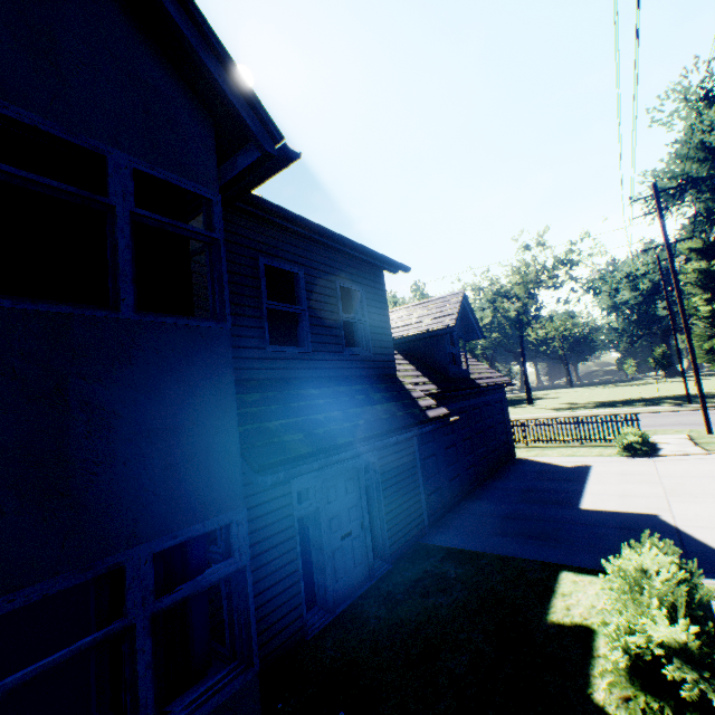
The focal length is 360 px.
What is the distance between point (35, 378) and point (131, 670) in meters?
2.38

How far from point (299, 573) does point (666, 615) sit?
477 centimetres

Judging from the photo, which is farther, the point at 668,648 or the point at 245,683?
the point at 668,648

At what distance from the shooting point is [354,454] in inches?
193

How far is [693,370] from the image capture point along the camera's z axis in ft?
53.3

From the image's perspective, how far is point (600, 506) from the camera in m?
9.34

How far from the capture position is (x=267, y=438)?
434cm

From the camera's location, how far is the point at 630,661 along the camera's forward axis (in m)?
4.02

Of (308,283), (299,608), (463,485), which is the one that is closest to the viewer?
(299,608)

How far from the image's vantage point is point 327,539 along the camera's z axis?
618 centimetres

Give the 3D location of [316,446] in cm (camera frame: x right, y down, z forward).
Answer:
(-53, 115, 464)

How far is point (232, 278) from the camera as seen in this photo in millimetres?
5500

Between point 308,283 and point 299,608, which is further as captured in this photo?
point 308,283

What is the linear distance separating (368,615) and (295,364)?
4.33m

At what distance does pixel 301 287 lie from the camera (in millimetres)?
6648

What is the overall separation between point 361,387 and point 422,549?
4.09 metres

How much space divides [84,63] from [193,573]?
489cm

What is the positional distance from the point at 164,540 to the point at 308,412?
256cm

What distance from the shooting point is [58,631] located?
650 cm

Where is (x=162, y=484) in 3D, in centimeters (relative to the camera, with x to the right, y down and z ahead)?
(-172, 112, 315)

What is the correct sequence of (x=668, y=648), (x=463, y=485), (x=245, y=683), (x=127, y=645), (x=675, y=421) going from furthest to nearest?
(x=675, y=421)
(x=463, y=485)
(x=668, y=648)
(x=245, y=683)
(x=127, y=645)

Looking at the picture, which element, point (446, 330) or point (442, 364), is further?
point (442, 364)

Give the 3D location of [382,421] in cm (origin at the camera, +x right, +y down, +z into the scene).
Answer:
(43, 111, 618)
